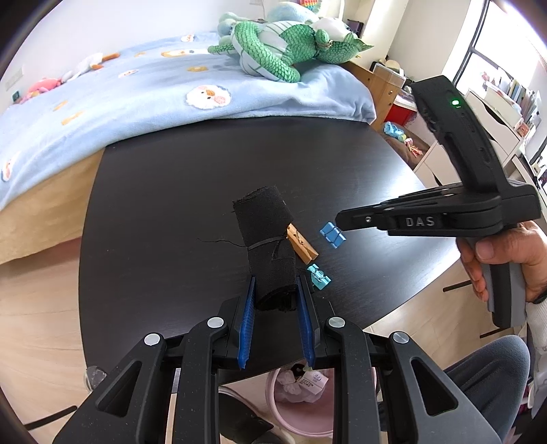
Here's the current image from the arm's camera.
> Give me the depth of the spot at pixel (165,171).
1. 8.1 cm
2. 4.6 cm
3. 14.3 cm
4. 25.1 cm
4
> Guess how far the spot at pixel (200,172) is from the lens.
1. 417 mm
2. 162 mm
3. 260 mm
3
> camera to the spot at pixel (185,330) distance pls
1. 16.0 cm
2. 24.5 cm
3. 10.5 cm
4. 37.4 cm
1
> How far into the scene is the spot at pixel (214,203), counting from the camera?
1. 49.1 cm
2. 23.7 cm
2
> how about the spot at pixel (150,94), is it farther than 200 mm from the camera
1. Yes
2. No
1
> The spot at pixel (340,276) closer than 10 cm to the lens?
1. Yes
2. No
2
